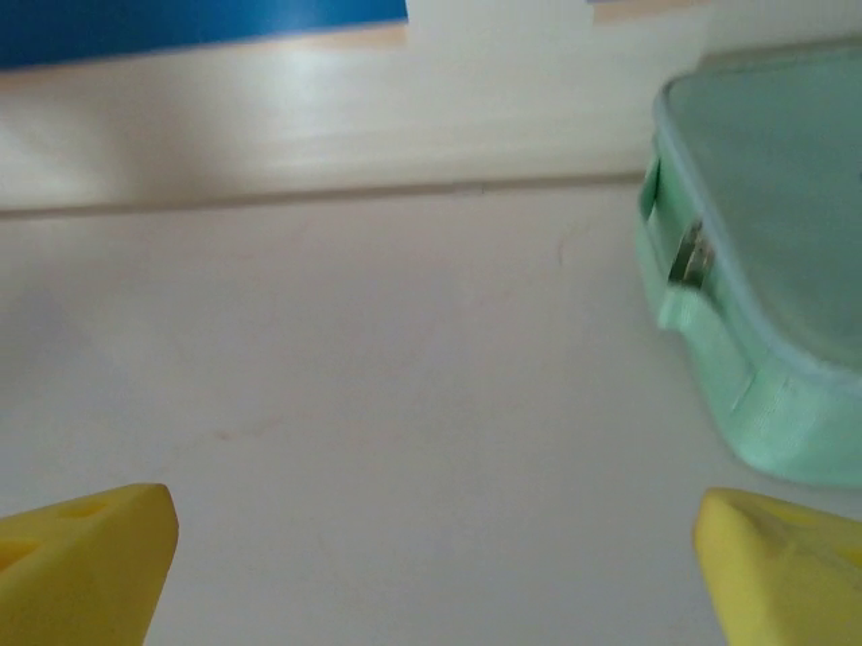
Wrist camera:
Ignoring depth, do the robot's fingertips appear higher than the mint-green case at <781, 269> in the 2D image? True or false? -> False.
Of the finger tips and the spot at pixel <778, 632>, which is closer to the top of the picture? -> The finger tips.
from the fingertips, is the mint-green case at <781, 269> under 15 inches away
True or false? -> True.
